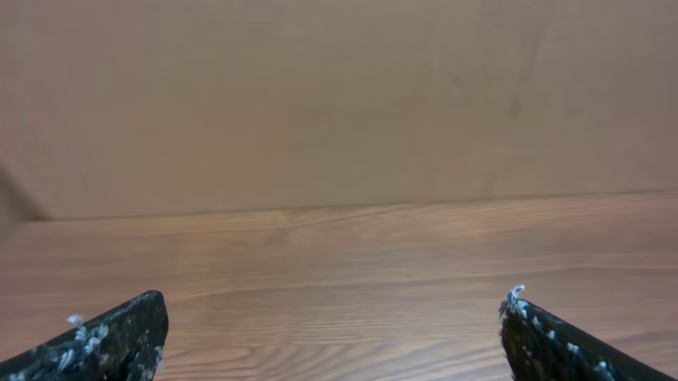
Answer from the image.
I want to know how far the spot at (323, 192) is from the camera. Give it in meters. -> 0.619 m
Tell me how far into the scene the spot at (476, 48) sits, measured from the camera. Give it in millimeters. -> 458 mm
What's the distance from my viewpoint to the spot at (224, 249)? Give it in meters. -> 0.580 m
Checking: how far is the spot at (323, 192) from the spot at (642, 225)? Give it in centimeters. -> 54.4 cm
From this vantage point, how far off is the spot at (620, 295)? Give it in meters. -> 0.483 m
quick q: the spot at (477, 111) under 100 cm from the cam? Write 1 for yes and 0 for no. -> 1
